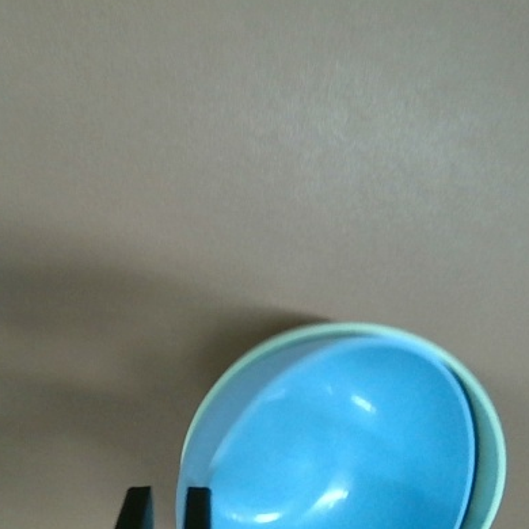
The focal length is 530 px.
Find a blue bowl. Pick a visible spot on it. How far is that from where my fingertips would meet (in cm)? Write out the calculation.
Where the fingertips would meet: pixel (169, 518), depth ≈ 16.4 cm
Blue bowl: pixel (331, 445), depth ≈ 22.0 cm
Forward = object depth − fingertip depth = 22.0 − 16.4 = 5.6 cm
Right of the fingertips ≈ 6.5 cm
Down from the fingertips ≈ -0.9 cm
Distance = √(forward² + right² + down²) = √(5.6² + 6.5² + (-0.9)²) = 8.6 cm
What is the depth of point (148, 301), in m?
0.256
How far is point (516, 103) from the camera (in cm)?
23.7
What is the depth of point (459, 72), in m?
0.234
